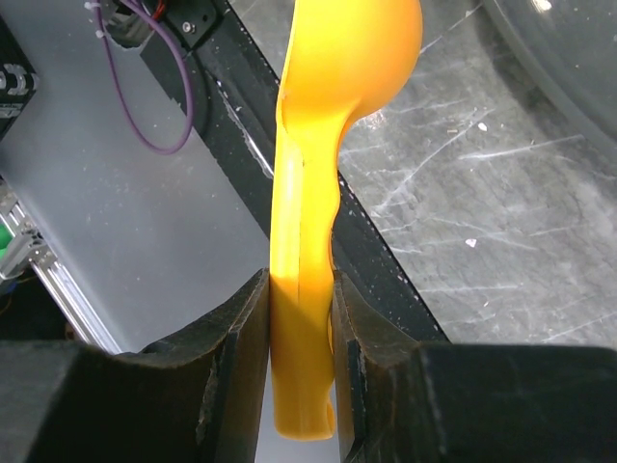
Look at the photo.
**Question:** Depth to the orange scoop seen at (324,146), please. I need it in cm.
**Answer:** 12.5

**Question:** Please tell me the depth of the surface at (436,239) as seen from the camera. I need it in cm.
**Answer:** 37.2

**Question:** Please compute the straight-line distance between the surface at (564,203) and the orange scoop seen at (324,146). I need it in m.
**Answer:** 0.286

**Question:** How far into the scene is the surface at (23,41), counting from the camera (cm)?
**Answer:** 51.4

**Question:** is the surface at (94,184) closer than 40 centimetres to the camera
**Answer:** no

